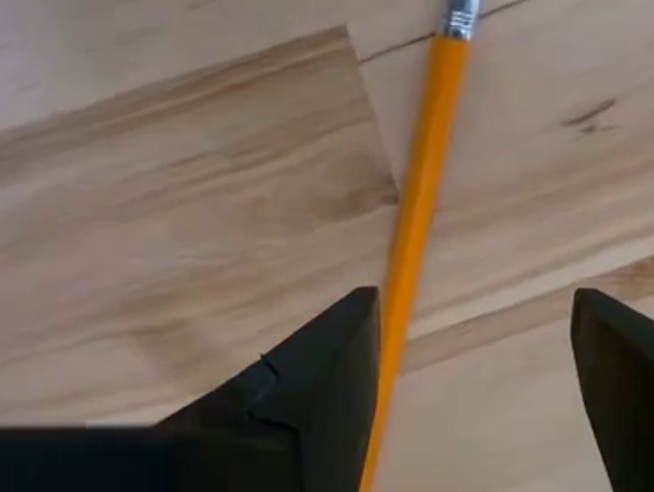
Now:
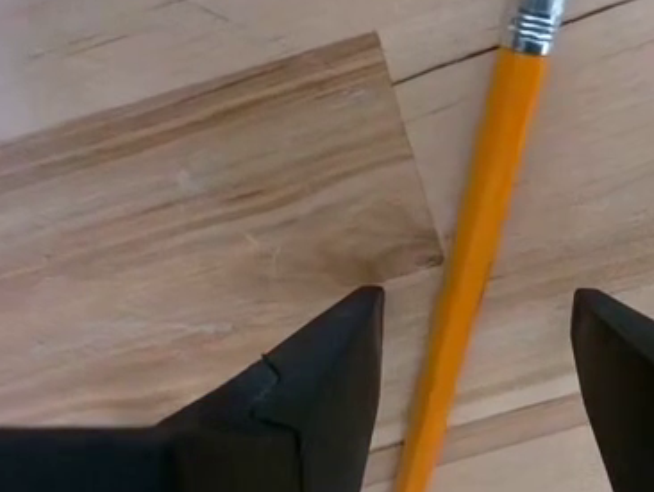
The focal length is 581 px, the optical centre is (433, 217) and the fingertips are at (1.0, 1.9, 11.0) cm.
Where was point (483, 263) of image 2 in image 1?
[430, 205]
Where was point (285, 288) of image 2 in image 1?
[278, 226]
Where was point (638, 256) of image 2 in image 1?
[545, 193]
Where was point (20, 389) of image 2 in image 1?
[60, 321]
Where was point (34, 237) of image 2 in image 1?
[81, 189]
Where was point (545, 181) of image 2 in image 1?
[472, 134]
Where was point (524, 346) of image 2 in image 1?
[465, 267]
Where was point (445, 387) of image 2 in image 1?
[404, 306]
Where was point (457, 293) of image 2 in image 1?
[411, 228]
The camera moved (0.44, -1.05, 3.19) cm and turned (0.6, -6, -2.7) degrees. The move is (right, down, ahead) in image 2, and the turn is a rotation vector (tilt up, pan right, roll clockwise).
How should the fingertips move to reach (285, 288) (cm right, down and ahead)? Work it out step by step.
In image 1: (278, 226)
Lens distortion: small
Corrected for the turn = (278, 226) rotated by (-0.6, 6, 2.7) degrees = (341, 226)
Shift in y = 226 - 288 = -62 px
Pixels from centre = 226 - 217 = 9 px
Depth = (focal length × move down - pixels from centre × move ahead) / shift = (581 × (-1.05) - 9 × 3.19) / (-62) = (-610.05 - 28.71) / (-62) = -638.76 / (-62) = 10.3 cm
Right of the camera = (x - centre x) × depth / focal length = (285 - 433) × 10.3 / 581 = -2.6 cm
Down from the camera = (y - centre y) × depth / focal length = (288 - 217) × 10.3 / 581 = 1.3 cm
From the fingertips = (right, down, depth) - fingertips = (-2.6, 1.3, 10.3) - (1.0, 1.9, 11.0) = (-3.6, -0.6, -0.7) cm
Between the fingers? maybe
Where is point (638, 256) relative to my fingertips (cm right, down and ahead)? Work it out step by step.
In image 1: (545, 193)
Lens distortion: small
Corrected for the turn = (545, 193) rotated by (-0.6, 6, 2.7) degrees = (610, 205)
Shift in y = 205 - 256 = -51 px
Pixels from centre = 205 - 217 = -12 px
Depth = (focal length × move down - pixels from centre × move ahead) / shift = (581 × (-1.05) - (-12) × 3.19) / (-51) = (-610.05 - (-38.28)) / (-51) = -571.77 / (-51) = 11.2 cm
Right of the camera = (x - centre x) × depth / focal length = (638 - 433) × 11.2 / 581 = 4.0 cm
Down from the camera = (y - centre y) × depth / focal length = (256 - 217) × 11.2 / 581 = 0.8 cm
From the fingertips = (right, down, depth) - fingertips = (4.0, 0.8, 11.2) - (1.0, 1.9, 11.0) = (3.0, -1.1, 0.2) cm
Between the fingers? maybe
